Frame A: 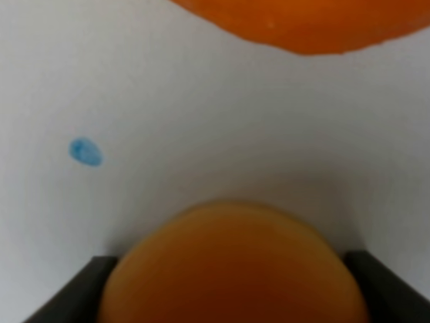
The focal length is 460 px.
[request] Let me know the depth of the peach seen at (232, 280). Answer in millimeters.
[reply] 89
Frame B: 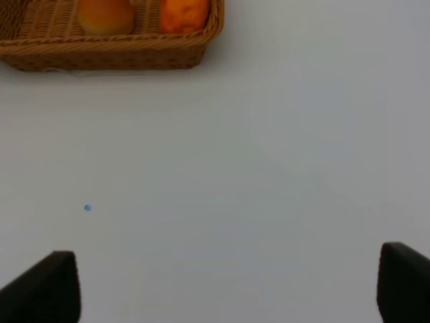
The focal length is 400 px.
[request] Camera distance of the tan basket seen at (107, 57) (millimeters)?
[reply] 458
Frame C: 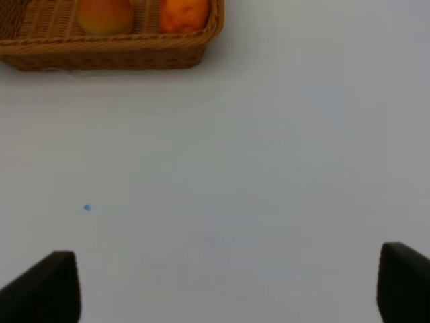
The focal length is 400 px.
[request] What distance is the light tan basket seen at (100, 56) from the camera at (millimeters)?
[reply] 456
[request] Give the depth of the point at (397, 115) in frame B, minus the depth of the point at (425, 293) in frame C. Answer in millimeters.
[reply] 355
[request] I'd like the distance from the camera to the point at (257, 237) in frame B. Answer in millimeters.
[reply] 380
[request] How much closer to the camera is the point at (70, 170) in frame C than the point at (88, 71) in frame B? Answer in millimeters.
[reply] 72
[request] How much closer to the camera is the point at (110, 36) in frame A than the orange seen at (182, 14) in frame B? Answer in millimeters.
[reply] 340
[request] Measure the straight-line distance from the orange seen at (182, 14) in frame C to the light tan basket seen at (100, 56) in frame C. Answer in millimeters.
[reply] 103
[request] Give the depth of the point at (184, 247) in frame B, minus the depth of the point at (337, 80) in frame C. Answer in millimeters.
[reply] -102
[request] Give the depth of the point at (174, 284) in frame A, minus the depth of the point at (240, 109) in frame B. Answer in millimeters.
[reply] -371
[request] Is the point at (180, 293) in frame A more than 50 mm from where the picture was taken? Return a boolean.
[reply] True
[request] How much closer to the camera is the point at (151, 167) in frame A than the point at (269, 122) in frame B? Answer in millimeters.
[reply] 338
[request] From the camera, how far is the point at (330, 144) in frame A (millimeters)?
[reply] 109
